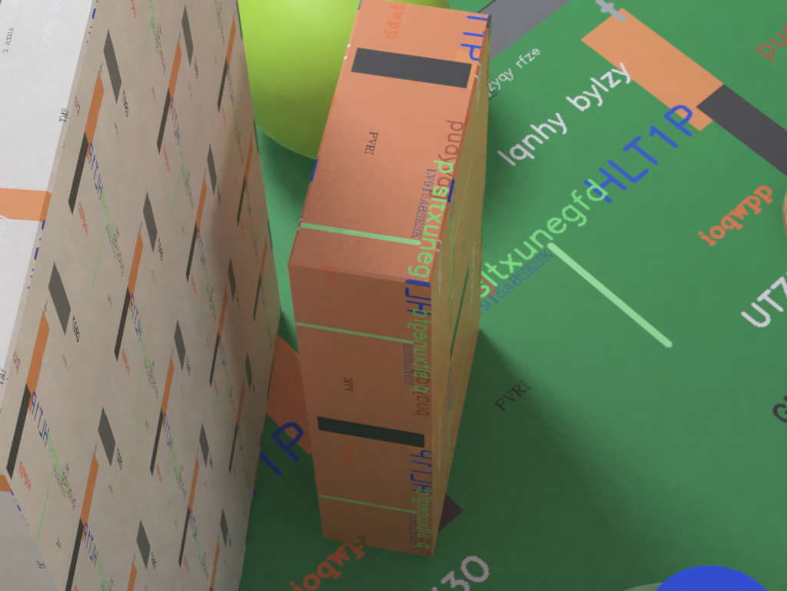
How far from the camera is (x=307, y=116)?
61.0cm

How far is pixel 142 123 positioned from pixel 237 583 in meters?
0.227

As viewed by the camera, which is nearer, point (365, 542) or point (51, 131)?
point (51, 131)

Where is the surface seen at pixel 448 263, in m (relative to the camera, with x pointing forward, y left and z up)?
(0.469, -0.015, 0.008)

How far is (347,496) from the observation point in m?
0.547

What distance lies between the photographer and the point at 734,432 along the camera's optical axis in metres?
0.596

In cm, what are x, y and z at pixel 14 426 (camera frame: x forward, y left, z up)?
(29.4, 6.3, -2.2)

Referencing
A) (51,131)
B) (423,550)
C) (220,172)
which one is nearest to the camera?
(51,131)

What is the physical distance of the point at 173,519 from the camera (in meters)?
0.444

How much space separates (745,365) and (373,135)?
0.681 ft

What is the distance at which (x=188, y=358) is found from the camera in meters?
0.450

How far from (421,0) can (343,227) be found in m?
0.190

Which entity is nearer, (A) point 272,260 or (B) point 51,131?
(B) point 51,131

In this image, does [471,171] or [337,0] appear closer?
[471,171]

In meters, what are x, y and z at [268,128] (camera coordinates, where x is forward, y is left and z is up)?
(0.627, 0.044, 0.059)

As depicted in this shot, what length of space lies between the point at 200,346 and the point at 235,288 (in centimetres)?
5.4

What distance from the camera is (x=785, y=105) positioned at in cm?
66.9

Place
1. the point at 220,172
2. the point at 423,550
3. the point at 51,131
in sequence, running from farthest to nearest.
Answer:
the point at 423,550 > the point at 220,172 > the point at 51,131

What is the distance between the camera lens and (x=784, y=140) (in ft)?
2.166

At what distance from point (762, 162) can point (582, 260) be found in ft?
0.266

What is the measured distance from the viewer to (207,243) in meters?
0.467

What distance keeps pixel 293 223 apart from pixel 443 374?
15.6 cm

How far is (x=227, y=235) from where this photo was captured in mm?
497
